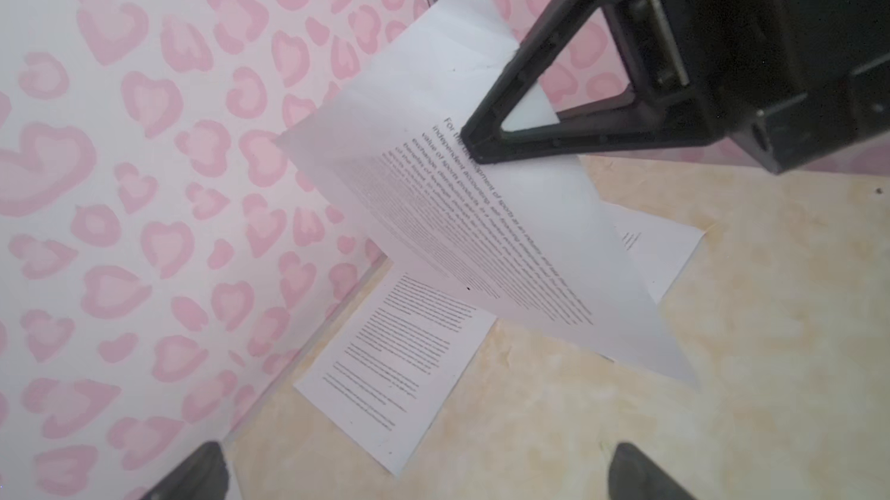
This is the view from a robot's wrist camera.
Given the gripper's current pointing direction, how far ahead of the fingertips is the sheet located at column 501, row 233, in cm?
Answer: About 10.7 cm along the axis.
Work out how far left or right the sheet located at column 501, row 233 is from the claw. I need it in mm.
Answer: Close to 44 mm to the right.
